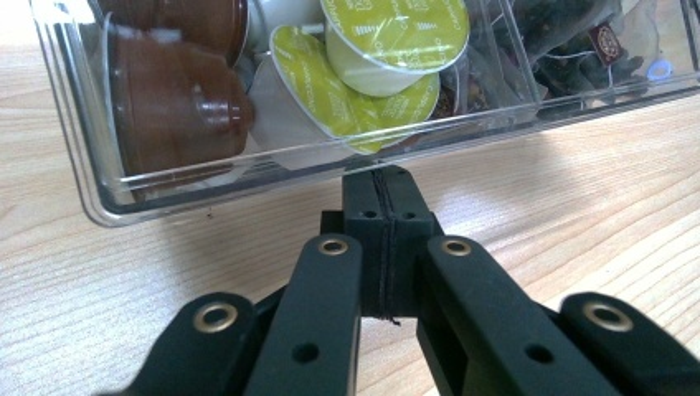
Comparing the spot at 76,124 and the spot at 519,70, the smaller distance from the camera belongs to the spot at 76,124.
Comparing the spot at 207,251 and the spot at 331,276, the smaller distance from the camera belongs to the spot at 331,276.
Comparing the spot at 499,218 and the spot at 99,344, the smaller distance from the camera belongs to the spot at 99,344.
The estimated distance from the spot at 331,276 to the spot at 207,251 is 10.7 centimeters.
From the viewpoint of this photo, the spot at 638,235 is 22.6 centimeters away.
In the real scene, the spot at 99,344 and the spot at 499,218 are separated by 19.8 centimeters, point to point.
The spot at 638,235 and the spot at 76,124 are 28.8 centimeters apart.
